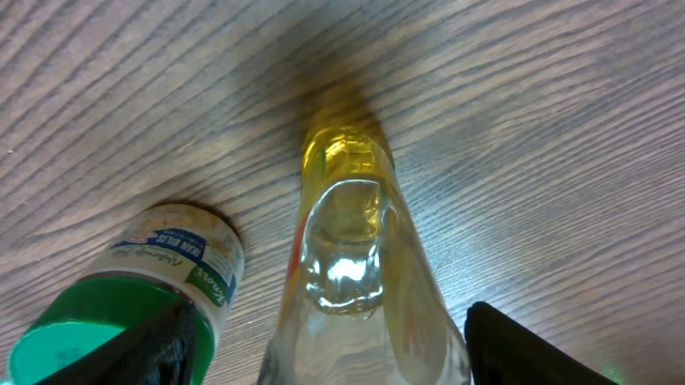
Would lining up on the green lid mean heading right?

Nope.

